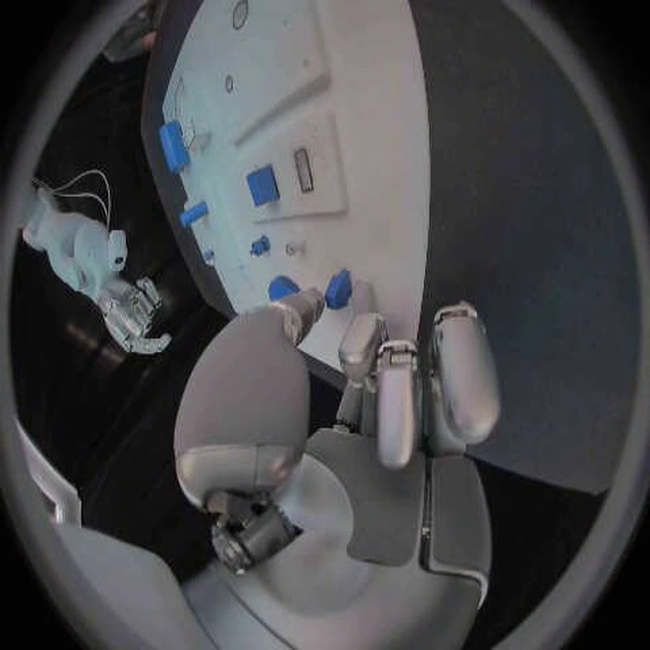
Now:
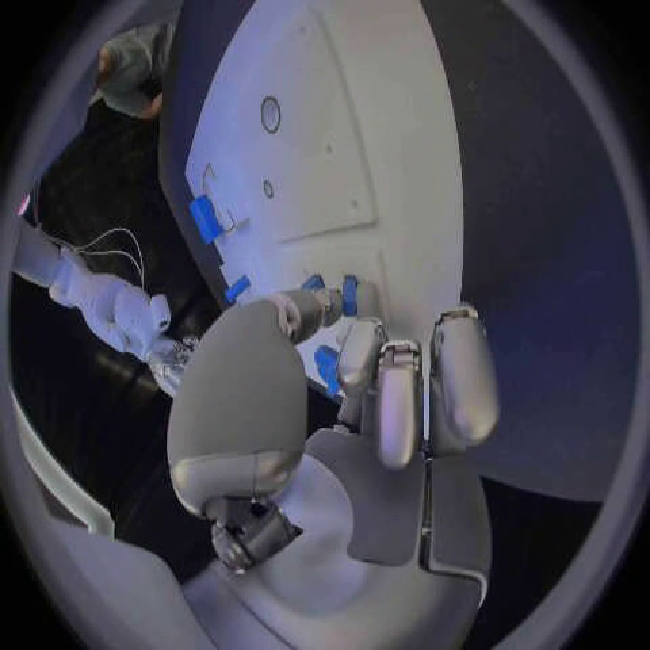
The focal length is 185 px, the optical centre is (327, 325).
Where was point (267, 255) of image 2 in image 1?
[224, 167]
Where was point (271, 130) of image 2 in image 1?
[238, 26]
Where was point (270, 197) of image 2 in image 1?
[229, 91]
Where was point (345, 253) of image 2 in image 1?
[296, 128]
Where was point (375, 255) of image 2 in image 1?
[327, 117]
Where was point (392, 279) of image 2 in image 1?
[346, 146]
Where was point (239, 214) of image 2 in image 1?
[201, 124]
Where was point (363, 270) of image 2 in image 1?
[314, 140]
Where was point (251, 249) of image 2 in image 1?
[210, 168]
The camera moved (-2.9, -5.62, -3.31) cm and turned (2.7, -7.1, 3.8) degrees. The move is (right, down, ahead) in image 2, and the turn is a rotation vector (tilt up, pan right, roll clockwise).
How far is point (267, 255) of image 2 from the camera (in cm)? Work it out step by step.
Same point in image 1: (224, 167)
Lens distortion: too large to triangulate
Estimated depth ≈ 20.6 cm
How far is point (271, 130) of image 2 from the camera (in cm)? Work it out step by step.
Same point in image 1: (238, 26)
Lens distortion: too large to triangulate
Estimated depth ≈ 10.2 cm
